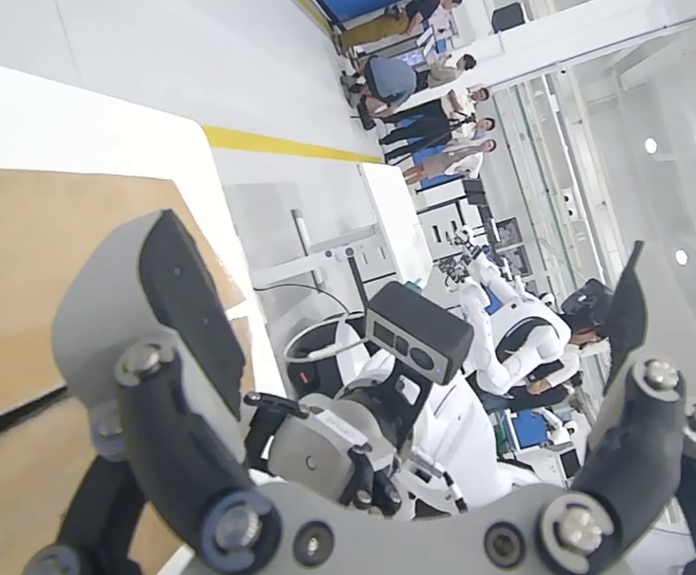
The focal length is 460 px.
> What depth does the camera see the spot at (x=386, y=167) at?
The spot at (x=386, y=167) sits about 2.07 m away.
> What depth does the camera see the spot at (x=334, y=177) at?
The spot at (x=334, y=177) sits about 3.55 m away.
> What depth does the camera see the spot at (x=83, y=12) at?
The spot at (x=83, y=12) sits about 1.44 m away.
